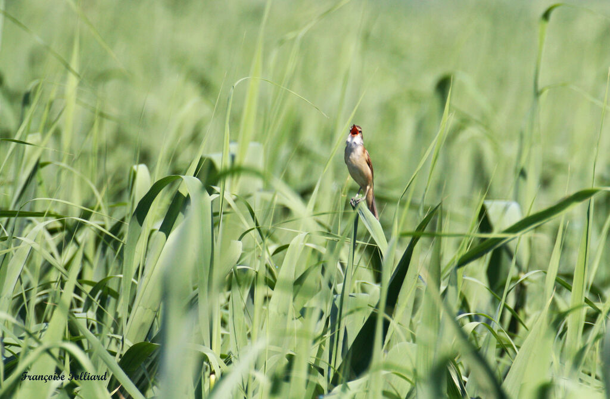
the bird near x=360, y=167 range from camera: 1289 millimeters.
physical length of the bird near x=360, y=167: 175 millimeters.
